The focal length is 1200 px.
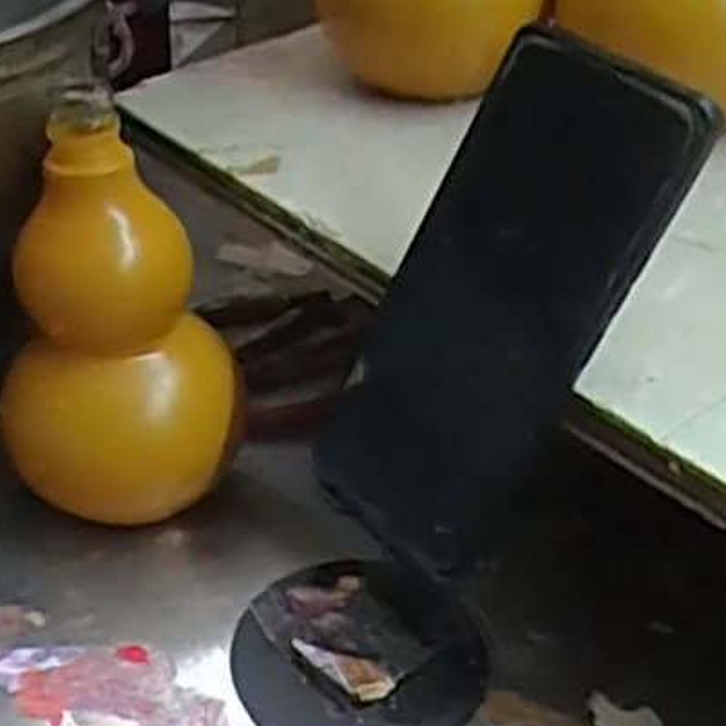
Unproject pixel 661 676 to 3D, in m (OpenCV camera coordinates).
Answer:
(0.109, 0.115, 0.446)

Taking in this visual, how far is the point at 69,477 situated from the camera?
18.82 inches

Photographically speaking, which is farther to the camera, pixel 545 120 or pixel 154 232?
pixel 154 232

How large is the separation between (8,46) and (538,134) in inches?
7.97

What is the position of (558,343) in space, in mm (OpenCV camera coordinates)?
(58, -6, 364)

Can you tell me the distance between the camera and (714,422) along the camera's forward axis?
35.8 centimetres

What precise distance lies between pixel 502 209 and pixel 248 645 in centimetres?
18.4

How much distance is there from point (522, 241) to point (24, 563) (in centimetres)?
24.5

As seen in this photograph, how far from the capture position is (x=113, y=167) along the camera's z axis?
44.5 centimetres

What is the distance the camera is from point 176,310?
0.477m

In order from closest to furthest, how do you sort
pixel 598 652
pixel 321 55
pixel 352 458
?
pixel 352 458, pixel 598 652, pixel 321 55

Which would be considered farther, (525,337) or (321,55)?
(321,55)

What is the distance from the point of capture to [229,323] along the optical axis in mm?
643

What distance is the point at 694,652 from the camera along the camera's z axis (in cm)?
45.6

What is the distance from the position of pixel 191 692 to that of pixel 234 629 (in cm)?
3.2

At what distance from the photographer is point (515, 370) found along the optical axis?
0.373 m

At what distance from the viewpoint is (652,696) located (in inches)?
17.25

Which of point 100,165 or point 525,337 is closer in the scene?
point 525,337

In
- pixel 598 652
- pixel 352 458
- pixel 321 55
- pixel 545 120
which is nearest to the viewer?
pixel 545 120

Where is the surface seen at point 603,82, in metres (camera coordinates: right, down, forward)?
(0.069, -0.080, 0.353)

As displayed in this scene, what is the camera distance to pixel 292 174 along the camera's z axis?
0.490m

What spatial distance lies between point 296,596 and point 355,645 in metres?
0.033

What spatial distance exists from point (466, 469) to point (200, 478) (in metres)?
0.151
